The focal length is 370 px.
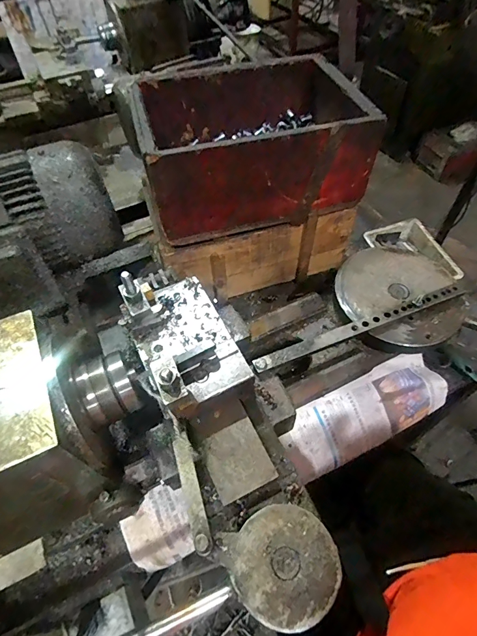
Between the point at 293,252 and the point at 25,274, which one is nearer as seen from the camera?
the point at 25,274

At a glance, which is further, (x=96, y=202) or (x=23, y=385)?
(x=96, y=202)

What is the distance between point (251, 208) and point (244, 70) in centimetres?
26.8

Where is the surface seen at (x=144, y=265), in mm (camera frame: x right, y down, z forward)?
(-218, -122, 867)

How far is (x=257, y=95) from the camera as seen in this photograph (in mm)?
696

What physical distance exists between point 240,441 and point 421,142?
2.292 m

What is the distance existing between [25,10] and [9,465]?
2705 millimetres

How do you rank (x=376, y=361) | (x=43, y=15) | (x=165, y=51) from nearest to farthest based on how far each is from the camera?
(x=376, y=361), (x=165, y=51), (x=43, y=15)

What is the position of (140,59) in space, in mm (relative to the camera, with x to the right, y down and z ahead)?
(-279, -735, 1060)

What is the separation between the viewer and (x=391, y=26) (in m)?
1.864

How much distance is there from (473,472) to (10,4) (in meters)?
3.063

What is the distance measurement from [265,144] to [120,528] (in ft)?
1.847

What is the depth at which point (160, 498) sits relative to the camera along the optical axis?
1.710 ft

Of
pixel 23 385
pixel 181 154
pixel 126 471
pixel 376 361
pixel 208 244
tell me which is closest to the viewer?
pixel 23 385

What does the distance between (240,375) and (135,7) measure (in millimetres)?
1091

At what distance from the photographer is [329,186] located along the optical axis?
599mm

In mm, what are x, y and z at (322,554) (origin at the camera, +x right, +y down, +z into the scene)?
(80, 225, 355)

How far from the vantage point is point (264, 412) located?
468 mm

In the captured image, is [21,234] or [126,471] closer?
[126,471]

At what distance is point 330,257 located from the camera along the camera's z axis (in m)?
0.757

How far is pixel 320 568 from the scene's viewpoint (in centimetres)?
34.9

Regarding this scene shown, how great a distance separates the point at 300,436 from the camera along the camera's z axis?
0.562m

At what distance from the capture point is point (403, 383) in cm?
60.3
